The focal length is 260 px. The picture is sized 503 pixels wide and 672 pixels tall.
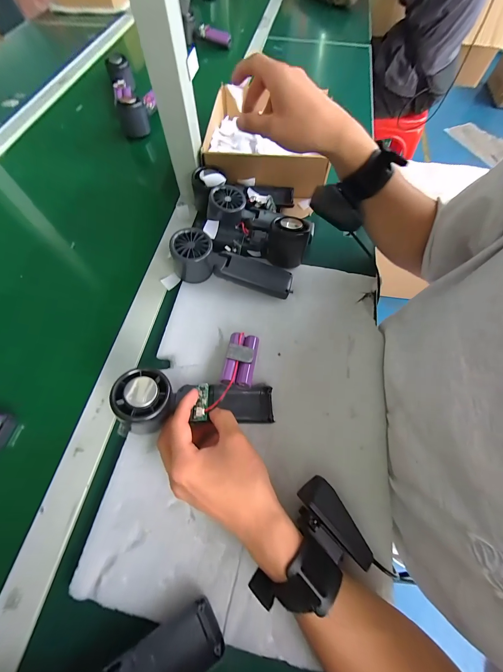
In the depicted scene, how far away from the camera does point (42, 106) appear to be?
574 millimetres

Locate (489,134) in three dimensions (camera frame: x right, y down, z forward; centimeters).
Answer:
(164.1, -138.7, 177.9)

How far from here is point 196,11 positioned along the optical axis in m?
0.932

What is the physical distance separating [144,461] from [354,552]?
8.29 inches

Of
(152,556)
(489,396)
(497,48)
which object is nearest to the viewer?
(489,396)

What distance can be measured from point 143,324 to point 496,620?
413 mm

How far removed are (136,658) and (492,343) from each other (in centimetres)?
36.7

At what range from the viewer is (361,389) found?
12.10 inches

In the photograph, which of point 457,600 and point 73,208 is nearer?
point 457,600

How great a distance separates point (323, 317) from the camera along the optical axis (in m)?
0.348

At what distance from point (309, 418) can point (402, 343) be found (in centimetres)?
13.3

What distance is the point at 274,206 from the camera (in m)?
0.411

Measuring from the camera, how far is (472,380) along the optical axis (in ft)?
0.658

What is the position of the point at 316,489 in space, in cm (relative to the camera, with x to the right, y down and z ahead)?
(5.8, 13.7, 23.8)

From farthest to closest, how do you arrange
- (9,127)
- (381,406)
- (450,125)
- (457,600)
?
(450,125) > (9,127) > (381,406) > (457,600)

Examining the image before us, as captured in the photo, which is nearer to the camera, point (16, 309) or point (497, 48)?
point (16, 309)

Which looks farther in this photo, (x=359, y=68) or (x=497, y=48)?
(x=497, y=48)

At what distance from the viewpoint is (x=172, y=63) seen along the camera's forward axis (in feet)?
0.977

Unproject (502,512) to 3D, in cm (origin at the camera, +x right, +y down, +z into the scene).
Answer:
(15.2, 10.7, 16.3)

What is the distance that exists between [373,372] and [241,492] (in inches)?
7.98

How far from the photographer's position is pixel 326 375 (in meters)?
0.318

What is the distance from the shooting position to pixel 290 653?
0.223 metres

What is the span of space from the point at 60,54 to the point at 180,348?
4.236ft
